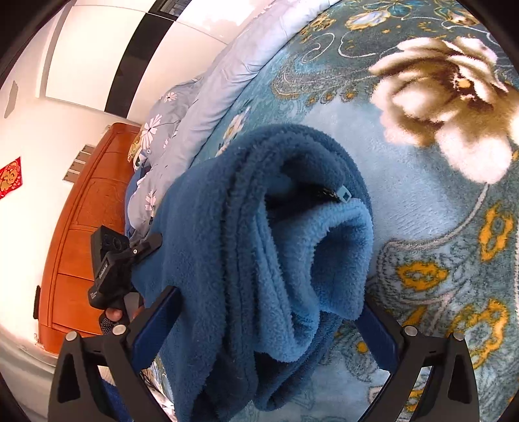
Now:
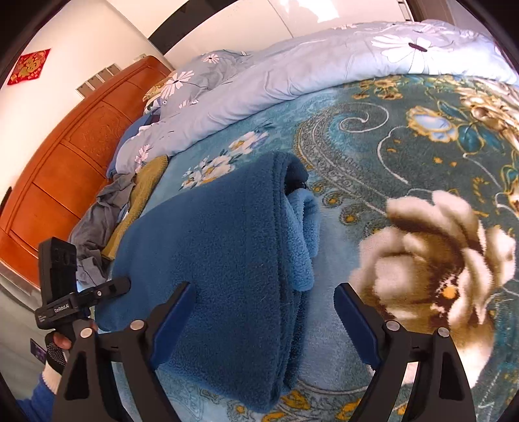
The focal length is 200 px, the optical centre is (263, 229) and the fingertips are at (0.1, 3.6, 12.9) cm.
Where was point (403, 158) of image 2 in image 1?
[361, 45]
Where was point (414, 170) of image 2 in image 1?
[374, 45]
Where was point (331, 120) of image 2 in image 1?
[294, 64]
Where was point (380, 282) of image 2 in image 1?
[408, 107]
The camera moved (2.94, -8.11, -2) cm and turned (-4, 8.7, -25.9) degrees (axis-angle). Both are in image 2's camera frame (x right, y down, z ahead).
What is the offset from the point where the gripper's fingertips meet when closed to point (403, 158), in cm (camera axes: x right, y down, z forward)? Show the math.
In image 1: (361, 45)
Lens distortion: too large to triangulate
Estimated depth ≈ 16.3 cm
Right of the camera ≈ 14.8 cm
Down from the camera ≈ -7.4 cm
From the fingertips = (right, down, depth) − fingertips = (14.8, -7.4, 16.3) − (0.1, 3.6, 12.9) = (14.7, -11.0, 3.4) cm
If I closed now, would that point be between the fingertips? no
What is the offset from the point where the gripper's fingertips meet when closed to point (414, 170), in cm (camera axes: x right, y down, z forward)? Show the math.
In image 1: (374, 45)
Lens distortion: too large to triangulate
Estimated depth ≈ 15.0 cm
Right of the camera ≈ 15.0 cm
Down from the camera ≈ -5.8 cm
From the fingertips = (right, down, depth) − fingertips = (15.0, -5.8, 15.0) − (0.1, 3.6, 12.9) = (14.9, -9.4, 2.1) cm
If I closed now, would that point be between the fingertips? no
